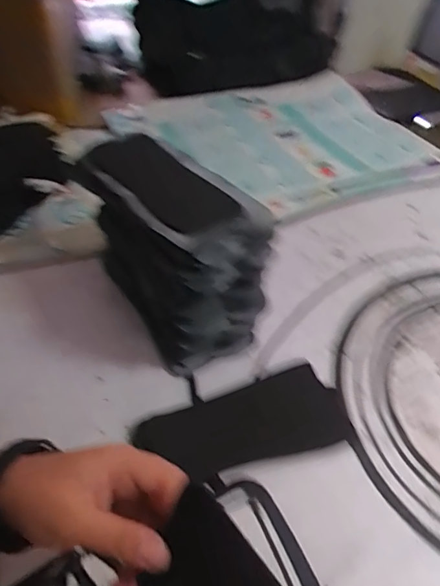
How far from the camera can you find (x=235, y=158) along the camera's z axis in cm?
90.2

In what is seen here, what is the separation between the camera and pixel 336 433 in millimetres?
441

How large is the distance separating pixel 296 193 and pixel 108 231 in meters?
0.323

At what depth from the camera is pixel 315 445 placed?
0.435 meters

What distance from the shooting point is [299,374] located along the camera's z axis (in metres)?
0.487

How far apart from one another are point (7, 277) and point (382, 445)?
493 millimetres

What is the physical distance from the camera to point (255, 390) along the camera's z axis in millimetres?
475

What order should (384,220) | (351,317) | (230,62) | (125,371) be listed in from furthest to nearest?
1. (230,62)
2. (384,220)
3. (351,317)
4. (125,371)

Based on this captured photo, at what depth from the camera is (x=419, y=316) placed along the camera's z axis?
563mm

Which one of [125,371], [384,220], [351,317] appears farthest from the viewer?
[384,220]

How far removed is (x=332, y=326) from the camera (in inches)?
21.54

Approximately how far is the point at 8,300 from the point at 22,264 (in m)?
0.059

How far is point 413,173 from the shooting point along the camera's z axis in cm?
80.9

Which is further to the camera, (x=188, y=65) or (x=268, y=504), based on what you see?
(x=188, y=65)

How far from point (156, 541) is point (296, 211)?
561 mm

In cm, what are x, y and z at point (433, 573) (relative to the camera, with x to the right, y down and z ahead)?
(16.5, 21.7, 36.4)

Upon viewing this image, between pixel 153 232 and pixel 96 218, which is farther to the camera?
pixel 96 218

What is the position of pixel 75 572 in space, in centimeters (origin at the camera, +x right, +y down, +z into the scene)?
(-11.1, 21.3, 36.0)

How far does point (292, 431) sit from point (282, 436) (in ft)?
0.035

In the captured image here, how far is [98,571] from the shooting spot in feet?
1.186

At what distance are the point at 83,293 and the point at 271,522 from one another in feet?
1.196

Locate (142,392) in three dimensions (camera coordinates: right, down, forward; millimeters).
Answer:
(-79, 101, 479)

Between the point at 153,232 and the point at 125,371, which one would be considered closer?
the point at 153,232
